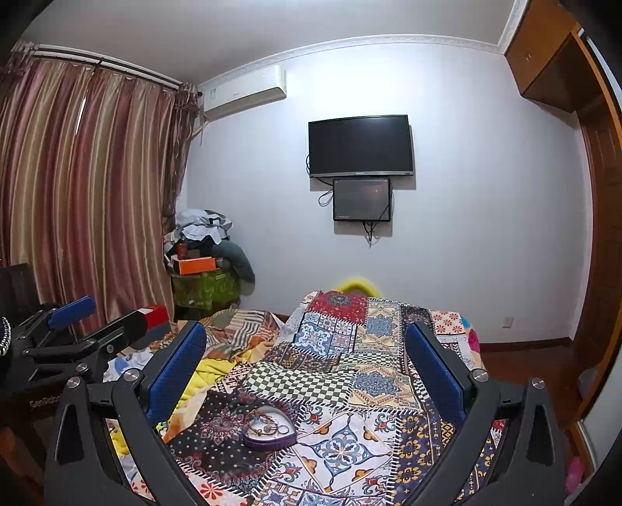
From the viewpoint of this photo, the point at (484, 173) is 1.2m away.
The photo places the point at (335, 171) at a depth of 1.6m.
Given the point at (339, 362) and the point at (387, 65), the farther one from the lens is the point at (387, 65).
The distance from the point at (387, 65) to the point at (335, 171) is 1.0m.
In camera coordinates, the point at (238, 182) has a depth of 1.9m.
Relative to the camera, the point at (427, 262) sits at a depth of 1.5m.
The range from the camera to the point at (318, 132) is 1.6m.
